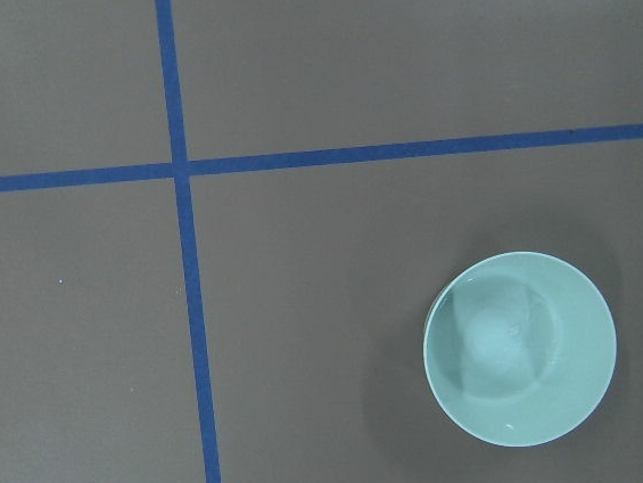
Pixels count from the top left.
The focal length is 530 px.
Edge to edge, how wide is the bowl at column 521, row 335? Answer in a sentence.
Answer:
The real width of the bowl at column 521, row 335 is roughly 122 millimetres.
